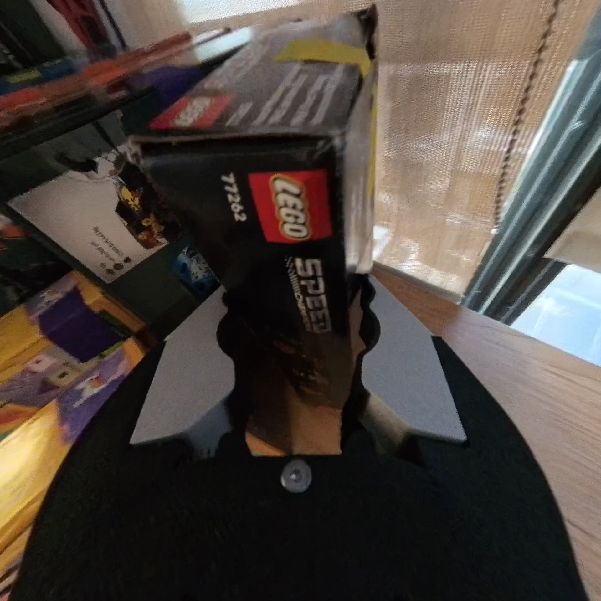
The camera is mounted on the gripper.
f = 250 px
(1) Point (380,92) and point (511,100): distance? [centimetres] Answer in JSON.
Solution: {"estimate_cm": 11.2}
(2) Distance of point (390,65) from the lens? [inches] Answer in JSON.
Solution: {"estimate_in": 8.7}
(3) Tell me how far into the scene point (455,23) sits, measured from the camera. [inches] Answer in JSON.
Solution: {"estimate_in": 6.9}
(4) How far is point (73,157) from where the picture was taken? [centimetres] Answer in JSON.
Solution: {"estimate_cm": 11.1}
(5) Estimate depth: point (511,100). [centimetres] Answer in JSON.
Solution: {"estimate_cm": 17.7}
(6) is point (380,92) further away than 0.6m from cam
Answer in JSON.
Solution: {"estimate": false}
